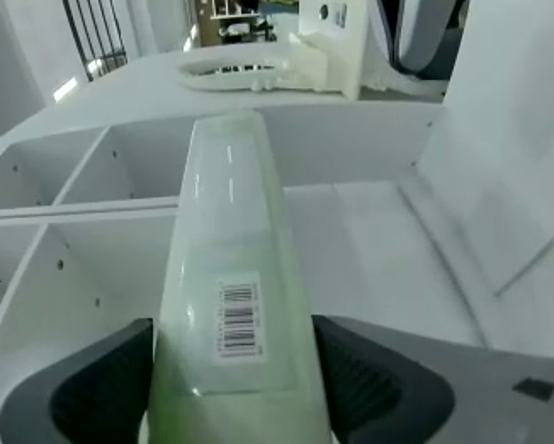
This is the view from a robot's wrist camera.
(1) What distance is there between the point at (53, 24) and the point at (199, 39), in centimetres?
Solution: 314.7 centimetres.
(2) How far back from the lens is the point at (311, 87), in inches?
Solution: 46.7 inches.
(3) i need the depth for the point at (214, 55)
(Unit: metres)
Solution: 1.579 metres.
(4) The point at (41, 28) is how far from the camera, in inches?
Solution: 95.2 inches.
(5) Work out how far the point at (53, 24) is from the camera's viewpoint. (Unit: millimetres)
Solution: 2518 millimetres.
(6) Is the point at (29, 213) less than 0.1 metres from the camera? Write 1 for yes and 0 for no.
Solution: 0
